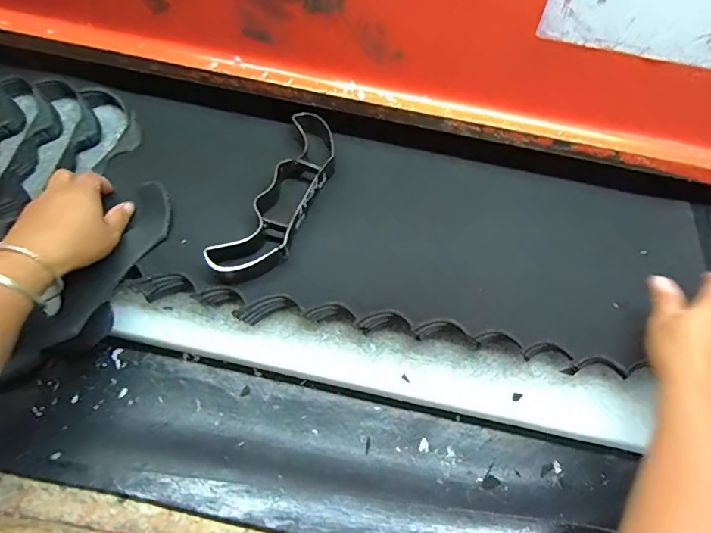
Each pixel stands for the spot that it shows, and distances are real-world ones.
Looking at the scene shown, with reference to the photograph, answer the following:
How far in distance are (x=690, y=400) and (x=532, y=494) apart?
0.612ft

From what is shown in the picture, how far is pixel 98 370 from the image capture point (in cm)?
50.5

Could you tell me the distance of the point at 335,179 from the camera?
55.0cm

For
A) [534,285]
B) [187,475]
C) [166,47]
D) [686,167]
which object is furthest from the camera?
[534,285]

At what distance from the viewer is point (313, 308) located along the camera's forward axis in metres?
0.48

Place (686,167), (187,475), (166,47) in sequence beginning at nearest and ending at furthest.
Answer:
1. (187,475)
2. (686,167)
3. (166,47)

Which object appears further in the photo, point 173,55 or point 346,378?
point 173,55

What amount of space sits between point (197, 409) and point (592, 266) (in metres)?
0.54

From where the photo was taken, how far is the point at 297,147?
54.9 cm

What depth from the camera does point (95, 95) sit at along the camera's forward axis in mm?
602

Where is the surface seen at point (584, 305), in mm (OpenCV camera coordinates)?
(335, 57, 641)

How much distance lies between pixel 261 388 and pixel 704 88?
2.136 feet

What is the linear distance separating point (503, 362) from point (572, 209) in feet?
0.85

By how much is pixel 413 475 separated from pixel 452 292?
0.29 metres

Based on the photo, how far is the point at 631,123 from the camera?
596mm

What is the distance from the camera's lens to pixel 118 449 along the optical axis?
18.01 inches

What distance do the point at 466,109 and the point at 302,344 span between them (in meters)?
0.32

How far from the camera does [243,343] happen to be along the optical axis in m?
0.50

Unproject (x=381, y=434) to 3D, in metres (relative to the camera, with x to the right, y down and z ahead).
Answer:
(0.028, 0.177, 0.481)

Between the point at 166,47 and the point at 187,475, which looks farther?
the point at 166,47

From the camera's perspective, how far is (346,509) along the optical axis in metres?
0.43

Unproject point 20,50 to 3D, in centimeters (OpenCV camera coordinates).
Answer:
(-39.7, -25.9, 58.6)

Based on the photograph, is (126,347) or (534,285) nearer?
(126,347)
